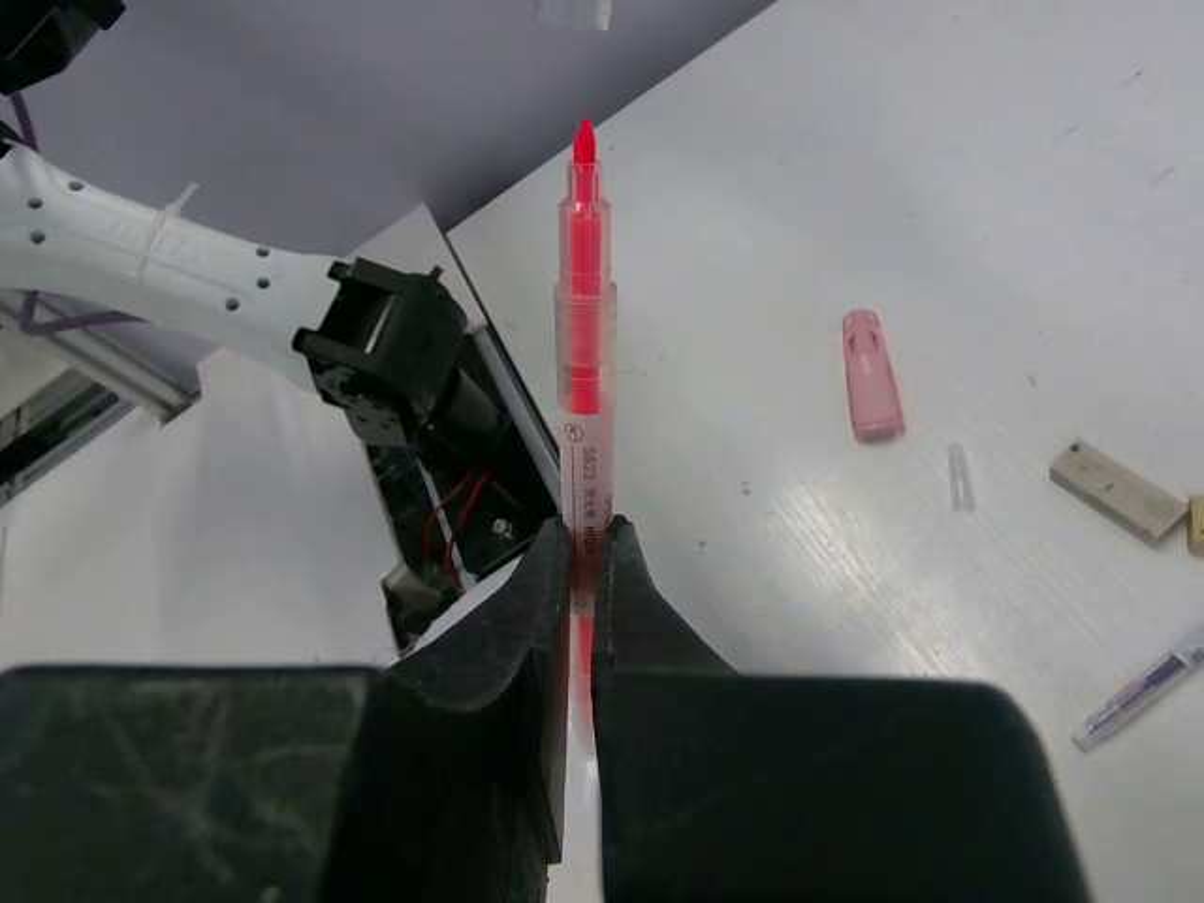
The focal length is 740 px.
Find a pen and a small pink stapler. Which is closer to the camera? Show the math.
Pen: pixel (587, 300), depth ≈ 11.5 cm
Small pink stapler: pixel (875, 412), depth ≈ 39.9 cm
Compare the depths: 11.5 < 39.9
Closer to the camera: pen
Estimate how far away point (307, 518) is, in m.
0.550
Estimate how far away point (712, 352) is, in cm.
47.8
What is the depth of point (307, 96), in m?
0.589
